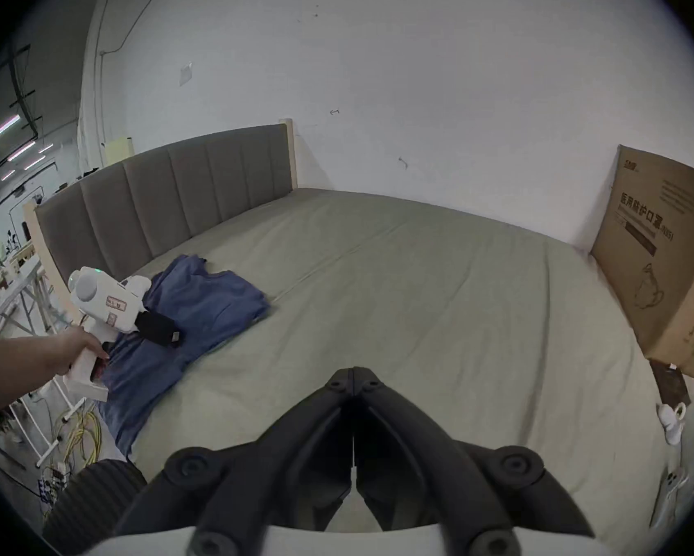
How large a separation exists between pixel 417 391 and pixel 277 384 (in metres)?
0.198

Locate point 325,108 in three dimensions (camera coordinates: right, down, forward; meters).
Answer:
(-0.104, -0.796, 0.905)

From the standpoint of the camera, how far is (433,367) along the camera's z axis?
0.319 metres

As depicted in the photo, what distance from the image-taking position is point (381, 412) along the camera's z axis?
0.074 metres

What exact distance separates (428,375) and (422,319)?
11.6 cm

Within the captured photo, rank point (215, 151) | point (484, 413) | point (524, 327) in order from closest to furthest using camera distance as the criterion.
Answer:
1. point (484, 413)
2. point (524, 327)
3. point (215, 151)

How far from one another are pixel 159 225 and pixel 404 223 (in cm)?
83.6

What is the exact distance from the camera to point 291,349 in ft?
1.161

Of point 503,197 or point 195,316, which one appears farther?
point 503,197

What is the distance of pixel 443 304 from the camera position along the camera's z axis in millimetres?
431

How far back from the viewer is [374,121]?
85.2cm

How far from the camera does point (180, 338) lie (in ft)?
1.166

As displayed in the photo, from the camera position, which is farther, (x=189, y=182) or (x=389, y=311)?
(x=189, y=182)

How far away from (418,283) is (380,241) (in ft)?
0.671

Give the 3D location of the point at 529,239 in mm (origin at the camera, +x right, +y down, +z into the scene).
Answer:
(670, -139, 675)

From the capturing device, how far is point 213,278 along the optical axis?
0.500 meters

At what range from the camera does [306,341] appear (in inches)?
14.48
